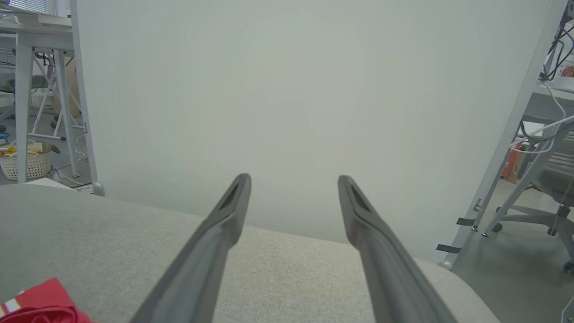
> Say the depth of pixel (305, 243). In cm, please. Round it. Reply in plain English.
Relative to the camera, pixel (305, 243) sits at a depth of 45 cm.
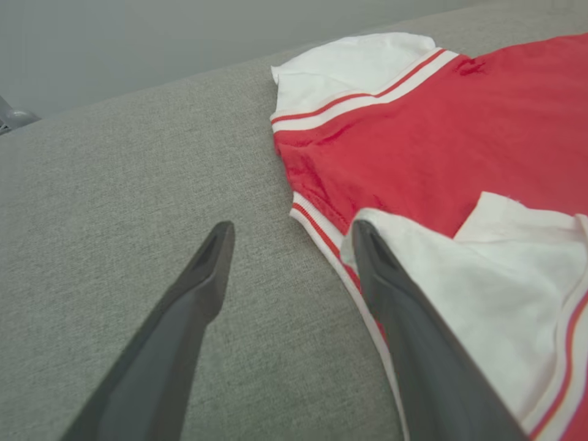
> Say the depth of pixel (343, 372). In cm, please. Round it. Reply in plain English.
Relative to the camera, pixel (343, 372) sits at a depth of 14 cm.
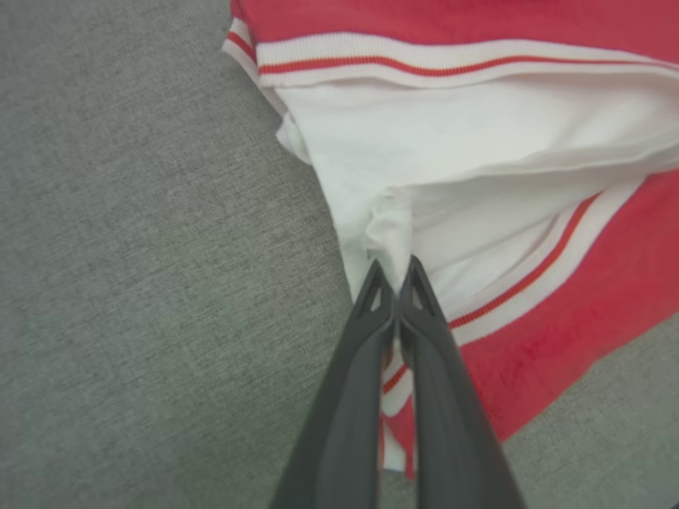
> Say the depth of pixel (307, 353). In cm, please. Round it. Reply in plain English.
Relative to the camera, pixel (307, 353) sits at a depth of 12 cm.
